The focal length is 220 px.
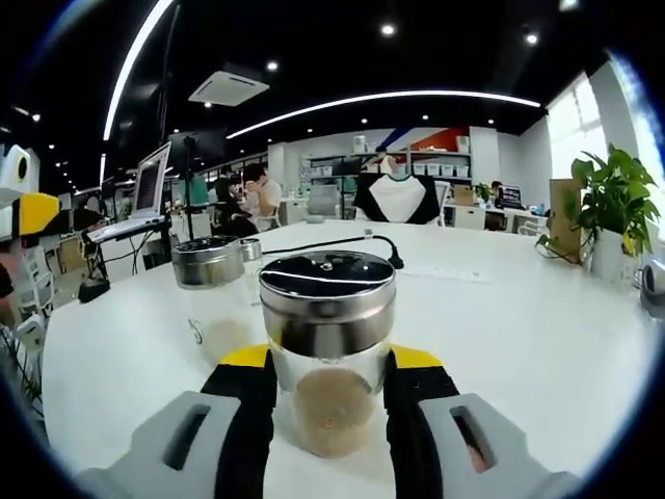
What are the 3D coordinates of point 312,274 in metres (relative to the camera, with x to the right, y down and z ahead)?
(-0.007, 0.010, 0.079)

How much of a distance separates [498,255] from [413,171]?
4520mm

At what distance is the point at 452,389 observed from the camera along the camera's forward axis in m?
0.057

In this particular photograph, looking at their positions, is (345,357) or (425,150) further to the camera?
(425,150)

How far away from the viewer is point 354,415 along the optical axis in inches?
3.11

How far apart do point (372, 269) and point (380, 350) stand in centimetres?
3.3

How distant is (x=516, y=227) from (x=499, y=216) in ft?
1.296

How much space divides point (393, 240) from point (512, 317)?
0.453 m

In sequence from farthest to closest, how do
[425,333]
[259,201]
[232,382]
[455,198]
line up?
[455,198] > [259,201] > [425,333] > [232,382]

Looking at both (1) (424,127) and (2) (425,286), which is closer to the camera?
(2) (425,286)

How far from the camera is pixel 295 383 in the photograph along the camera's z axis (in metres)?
0.076

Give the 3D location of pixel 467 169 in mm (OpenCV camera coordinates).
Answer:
(2896, -1664, 3786)

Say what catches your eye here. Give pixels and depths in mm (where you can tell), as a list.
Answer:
- seasoning bottle (329, 347): 67 mm
- smooth white counter (520, 333)
- black cable (354, 240)

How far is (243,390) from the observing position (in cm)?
6.0

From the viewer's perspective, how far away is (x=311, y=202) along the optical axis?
347.8 centimetres

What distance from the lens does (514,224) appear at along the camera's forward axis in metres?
2.535

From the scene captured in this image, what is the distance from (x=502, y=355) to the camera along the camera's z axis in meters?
0.152

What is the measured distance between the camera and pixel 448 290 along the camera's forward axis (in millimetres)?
305
